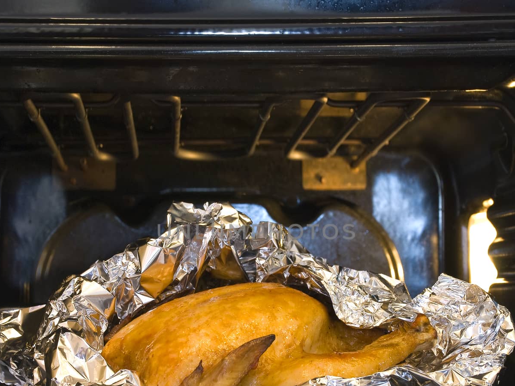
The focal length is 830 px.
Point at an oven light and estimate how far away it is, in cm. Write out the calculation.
Location: (480, 248)
Edge pixels: (483, 202), (483, 289)
Size in the image = 289 − 202 = 87 px
True size ≈ 7.9 cm
Depth = focal length × true size ÷ size in the image = 830 × 7.9 ÷ 87 = 75.4 cm
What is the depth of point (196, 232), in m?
0.713
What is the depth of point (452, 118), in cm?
75.6
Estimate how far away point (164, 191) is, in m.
0.793
